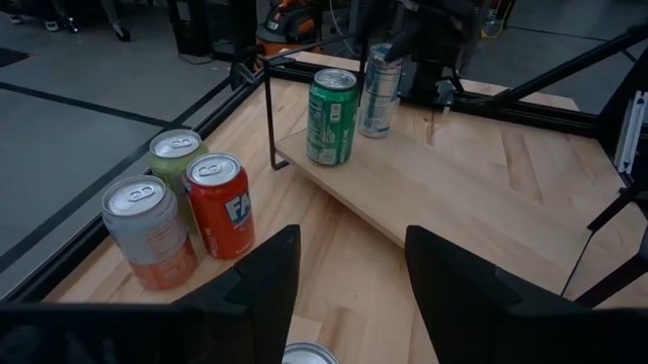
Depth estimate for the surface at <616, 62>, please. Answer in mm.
Approximately 3106mm

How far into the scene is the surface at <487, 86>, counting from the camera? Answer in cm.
Approximately 79.3cm

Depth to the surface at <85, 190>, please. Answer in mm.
Approximately 1576mm

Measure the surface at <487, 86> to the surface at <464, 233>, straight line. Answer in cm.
Approximately 54.2cm

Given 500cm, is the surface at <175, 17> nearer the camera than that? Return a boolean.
True

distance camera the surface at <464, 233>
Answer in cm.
Approximately 40.0cm

